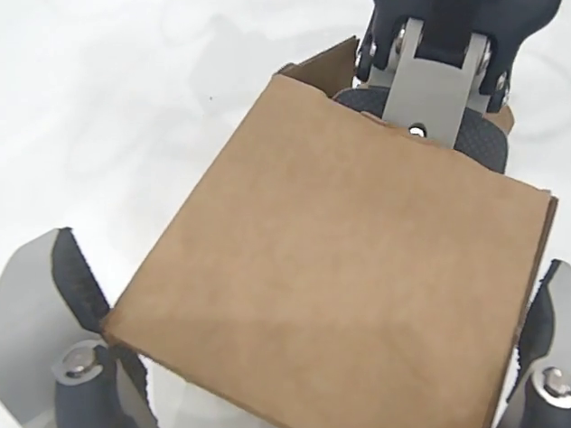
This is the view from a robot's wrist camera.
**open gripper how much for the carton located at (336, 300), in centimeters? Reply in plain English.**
I'd say 8.0 cm.

